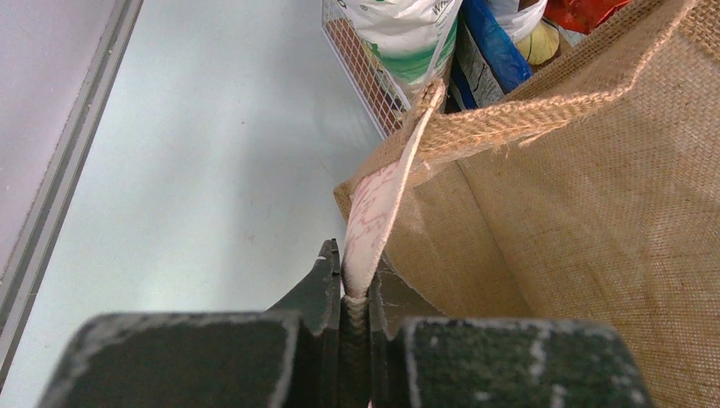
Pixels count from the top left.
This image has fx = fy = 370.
Range to point (641, 29)? [meters]
=> 0.142m.
How far is the pale printed strip @ (378, 201) from where the picture was taken? [meters]
=> 0.116m.
Point (377, 246) or point (250, 121): which one is nearer the camera?
=> Point (377, 246).
From where this photo was taken, how far away is point (431, 210)? [meters]
=> 0.369m.
Which is the closer of the two, point (199, 303) or point (50, 176)?
=> Point (199, 303).
Compute the depth of point (35, 48) in camera coordinates. [meters]
=> 0.361m.
